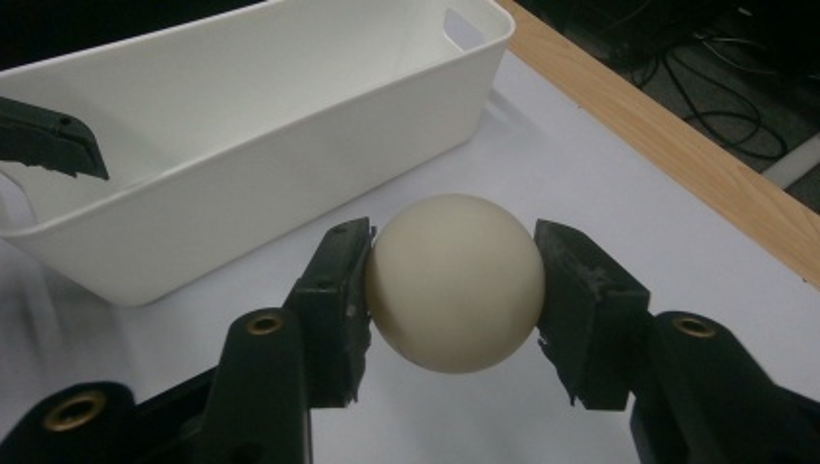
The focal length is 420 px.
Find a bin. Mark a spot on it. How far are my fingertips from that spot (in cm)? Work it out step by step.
Where the fingertips would meet: at (442, 256), depth ≈ 11.2 cm
Bin: at (240, 124), depth ≈ 29.2 cm
Forward = object depth - fingertip depth = 29.2 - 11.2 = 18.0 cm
Right of the fingertips ≈ -12.6 cm
Down from the fingertips ≈ -8.1 cm
Total distance = sqrt(forward^2 + right^2 + down^2) = sqrt(18.0^2 + (-12.6)^2 + (-8.1)^2) = 23.4 cm
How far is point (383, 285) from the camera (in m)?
0.08
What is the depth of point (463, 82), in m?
0.25
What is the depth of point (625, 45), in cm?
145.3
